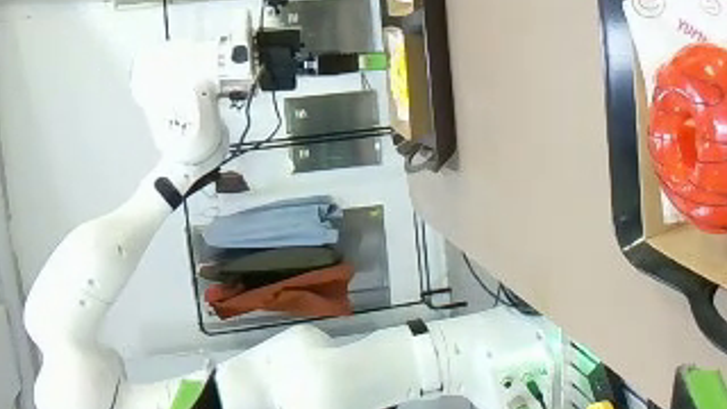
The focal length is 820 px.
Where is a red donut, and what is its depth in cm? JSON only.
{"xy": [716, 114], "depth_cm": 35.0}
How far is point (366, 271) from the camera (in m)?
4.418
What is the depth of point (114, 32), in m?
4.242
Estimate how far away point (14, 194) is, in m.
4.154
